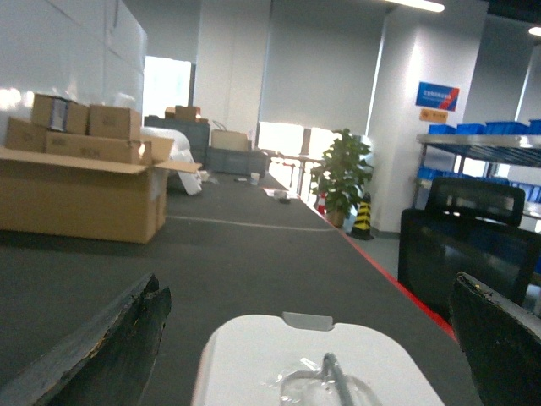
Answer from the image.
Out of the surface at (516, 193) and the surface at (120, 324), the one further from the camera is the surface at (516, 193).
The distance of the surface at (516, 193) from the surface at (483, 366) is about 1452 mm.
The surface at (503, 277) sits 1279 mm from the camera.
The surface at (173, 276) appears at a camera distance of 889 mm.
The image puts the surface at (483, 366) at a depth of 84 mm.
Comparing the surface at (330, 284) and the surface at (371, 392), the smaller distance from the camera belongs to the surface at (371, 392).
